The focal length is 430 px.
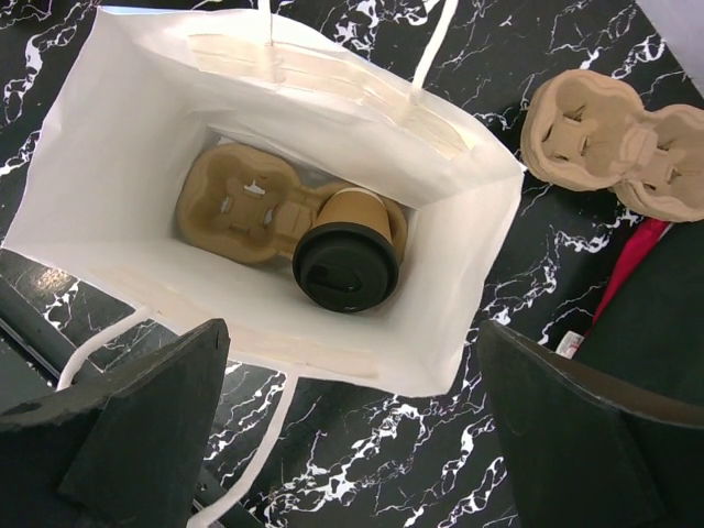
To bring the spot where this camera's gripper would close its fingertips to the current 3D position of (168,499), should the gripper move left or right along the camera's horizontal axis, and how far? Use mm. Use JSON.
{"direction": "left", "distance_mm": 42}

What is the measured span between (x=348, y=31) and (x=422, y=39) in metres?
0.08

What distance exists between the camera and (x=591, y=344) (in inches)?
17.98

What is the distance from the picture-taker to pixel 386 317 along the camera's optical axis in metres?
0.36

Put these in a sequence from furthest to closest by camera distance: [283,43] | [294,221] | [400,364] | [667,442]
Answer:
[294,221]
[400,364]
[283,43]
[667,442]

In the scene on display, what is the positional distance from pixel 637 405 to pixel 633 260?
48.1 cm

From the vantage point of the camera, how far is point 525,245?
1.590ft

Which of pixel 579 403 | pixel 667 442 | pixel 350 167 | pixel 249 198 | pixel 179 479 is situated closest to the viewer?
pixel 667 442

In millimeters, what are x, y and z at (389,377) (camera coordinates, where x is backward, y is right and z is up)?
(-217, 17, -55)

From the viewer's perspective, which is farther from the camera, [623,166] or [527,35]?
[527,35]

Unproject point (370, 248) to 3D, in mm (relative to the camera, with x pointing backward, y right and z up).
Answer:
(-341, 11, 16)

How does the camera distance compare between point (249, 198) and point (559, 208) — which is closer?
point (249, 198)

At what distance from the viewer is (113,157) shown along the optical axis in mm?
246

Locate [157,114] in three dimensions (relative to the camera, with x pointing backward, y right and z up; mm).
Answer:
(-278, -129, 100)

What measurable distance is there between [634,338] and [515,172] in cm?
34.6

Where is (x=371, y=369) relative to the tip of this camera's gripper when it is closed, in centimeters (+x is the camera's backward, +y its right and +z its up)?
(-7.6, 1.0, -3.3)

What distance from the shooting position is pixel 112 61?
202mm

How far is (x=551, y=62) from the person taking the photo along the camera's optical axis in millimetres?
469

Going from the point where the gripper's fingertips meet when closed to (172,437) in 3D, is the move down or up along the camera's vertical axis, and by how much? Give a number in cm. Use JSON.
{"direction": "down", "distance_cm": 2.1}

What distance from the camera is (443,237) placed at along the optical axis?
306 millimetres

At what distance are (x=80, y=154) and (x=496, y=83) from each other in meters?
0.41

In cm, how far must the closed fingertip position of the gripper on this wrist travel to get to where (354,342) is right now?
12.4

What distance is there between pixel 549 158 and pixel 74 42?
1.582ft

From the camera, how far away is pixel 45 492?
6.2 centimetres

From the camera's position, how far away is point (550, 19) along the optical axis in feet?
1.52

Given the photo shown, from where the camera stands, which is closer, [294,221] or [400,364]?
[400,364]

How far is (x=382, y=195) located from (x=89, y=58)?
27.2cm
